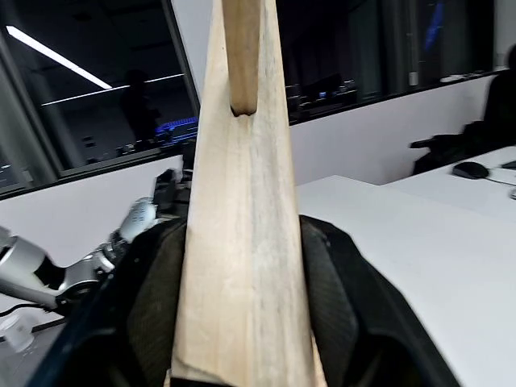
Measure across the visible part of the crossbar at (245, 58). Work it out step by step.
Real size ≈ 1.1 cm
Endpoints: (227, 58), (258, 58)
Size in pixels = 258 - 227 = 31 px
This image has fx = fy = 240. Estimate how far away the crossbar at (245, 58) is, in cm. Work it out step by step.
Distance = focal length * real size / size in pixels = 240 * 1.1 / 31 = 8.5 cm
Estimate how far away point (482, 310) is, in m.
0.316
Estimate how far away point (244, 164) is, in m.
0.098
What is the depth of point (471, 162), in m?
0.725
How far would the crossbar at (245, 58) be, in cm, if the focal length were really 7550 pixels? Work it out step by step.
Distance = focal length * real size / size in pixels = 7550 * 1.1 / 31 = 267.9 cm
